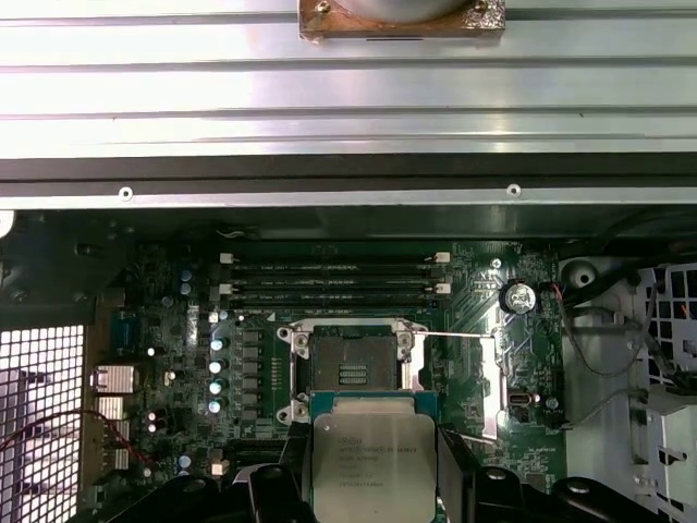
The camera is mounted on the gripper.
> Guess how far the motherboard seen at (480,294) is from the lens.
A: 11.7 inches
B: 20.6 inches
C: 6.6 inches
A
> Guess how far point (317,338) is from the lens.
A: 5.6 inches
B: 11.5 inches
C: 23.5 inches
B
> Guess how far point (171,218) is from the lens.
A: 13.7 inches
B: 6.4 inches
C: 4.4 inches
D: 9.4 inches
D
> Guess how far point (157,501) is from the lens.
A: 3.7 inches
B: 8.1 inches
A
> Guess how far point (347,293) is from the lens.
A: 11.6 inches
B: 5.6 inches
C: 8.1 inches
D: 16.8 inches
A
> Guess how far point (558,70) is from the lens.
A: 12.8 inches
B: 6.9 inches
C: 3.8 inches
A
